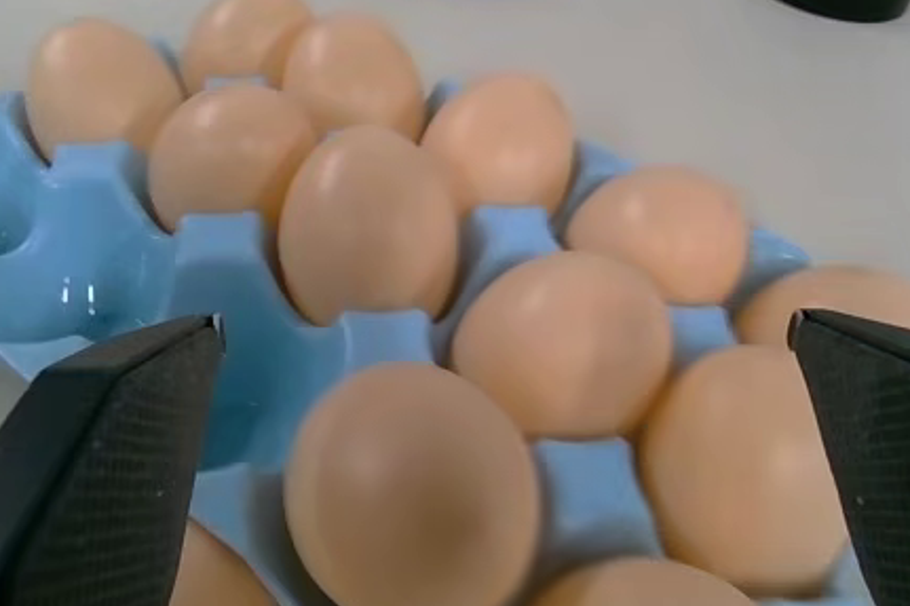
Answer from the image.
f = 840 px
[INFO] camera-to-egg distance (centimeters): 12.9
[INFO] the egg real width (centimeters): 4.5
